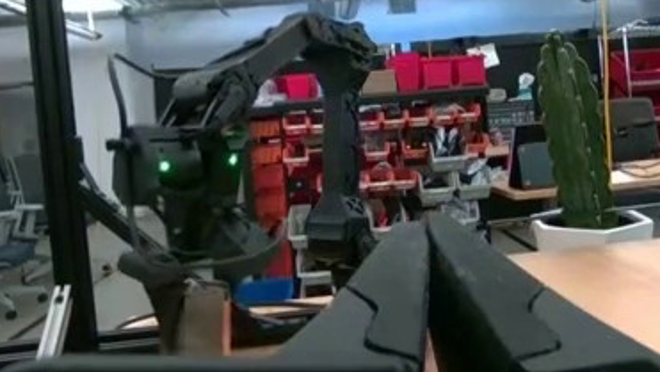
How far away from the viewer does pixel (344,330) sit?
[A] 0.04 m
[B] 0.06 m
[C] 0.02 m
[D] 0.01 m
[B] 0.06 m
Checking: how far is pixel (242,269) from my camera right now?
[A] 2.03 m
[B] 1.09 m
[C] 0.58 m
[C] 0.58 m
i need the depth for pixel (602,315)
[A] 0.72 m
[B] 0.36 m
[B] 0.36 m
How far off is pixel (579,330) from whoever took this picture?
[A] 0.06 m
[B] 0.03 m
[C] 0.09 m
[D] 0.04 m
[A] 0.06 m
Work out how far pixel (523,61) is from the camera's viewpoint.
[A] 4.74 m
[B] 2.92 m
[A] 4.74 m
